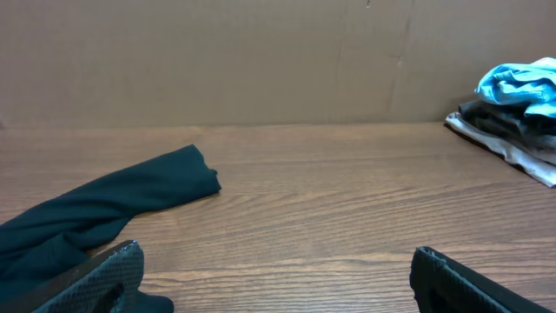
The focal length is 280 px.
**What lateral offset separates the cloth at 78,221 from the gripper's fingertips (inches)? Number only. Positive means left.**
9.0

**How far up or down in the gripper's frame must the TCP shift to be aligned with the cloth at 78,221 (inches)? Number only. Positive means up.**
-5.2

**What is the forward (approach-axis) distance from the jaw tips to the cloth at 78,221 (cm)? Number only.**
18.2

